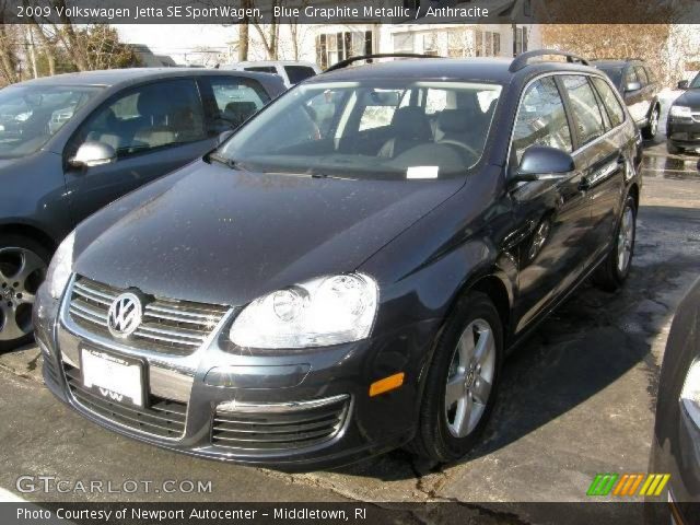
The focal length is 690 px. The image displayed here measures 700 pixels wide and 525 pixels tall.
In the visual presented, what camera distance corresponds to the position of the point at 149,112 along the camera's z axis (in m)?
4.99

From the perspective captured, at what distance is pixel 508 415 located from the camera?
3.34 m

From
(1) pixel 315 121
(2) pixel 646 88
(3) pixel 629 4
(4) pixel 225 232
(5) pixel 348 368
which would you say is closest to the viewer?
(5) pixel 348 368

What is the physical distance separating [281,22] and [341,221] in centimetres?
2255

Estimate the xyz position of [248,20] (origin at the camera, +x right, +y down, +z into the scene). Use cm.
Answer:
(-244, -585, 1658)

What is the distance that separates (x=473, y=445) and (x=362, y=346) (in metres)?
0.97

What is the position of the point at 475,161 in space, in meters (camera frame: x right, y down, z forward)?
(0.58, -0.47, 3.19)

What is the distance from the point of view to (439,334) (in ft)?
8.48

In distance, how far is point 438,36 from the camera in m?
26.9

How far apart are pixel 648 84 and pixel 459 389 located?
1319 cm

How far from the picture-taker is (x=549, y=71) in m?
3.98

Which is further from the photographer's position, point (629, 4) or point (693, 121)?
point (629, 4)

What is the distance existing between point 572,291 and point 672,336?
6.51ft

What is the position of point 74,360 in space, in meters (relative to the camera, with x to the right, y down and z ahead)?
(-1.08, 0.38, 2.70)

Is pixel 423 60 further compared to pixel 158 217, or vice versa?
pixel 423 60

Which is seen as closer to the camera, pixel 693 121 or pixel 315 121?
pixel 315 121

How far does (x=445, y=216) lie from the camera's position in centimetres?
279

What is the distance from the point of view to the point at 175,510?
8.84 ft

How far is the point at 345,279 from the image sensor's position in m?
2.43

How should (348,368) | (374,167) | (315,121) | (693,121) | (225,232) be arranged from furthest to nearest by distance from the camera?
(693,121)
(315,121)
(374,167)
(225,232)
(348,368)

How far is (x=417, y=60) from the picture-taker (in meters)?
4.27

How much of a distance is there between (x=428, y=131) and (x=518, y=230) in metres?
0.73

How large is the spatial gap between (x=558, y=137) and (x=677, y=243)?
10.3 ft
